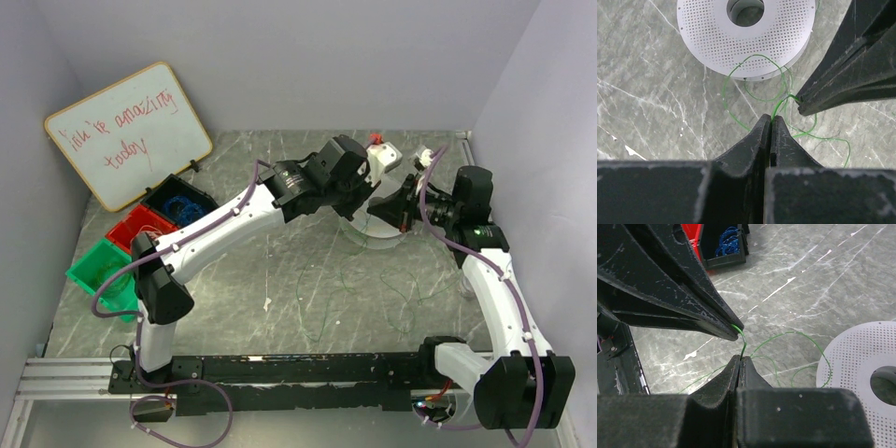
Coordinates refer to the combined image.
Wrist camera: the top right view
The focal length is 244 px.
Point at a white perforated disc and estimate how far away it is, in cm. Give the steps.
Location: (714, 16)
Edges: (677, 17), (814, 17)
Span in the image = 814 − 677 = 137 px
Physical span ≈ 19.7 cm
Distance = focal length × physical span / span in the image = 244 × 19.7 / 137 = 35.1 cm
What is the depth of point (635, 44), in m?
0.418
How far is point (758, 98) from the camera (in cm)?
40.7
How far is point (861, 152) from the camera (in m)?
0.398
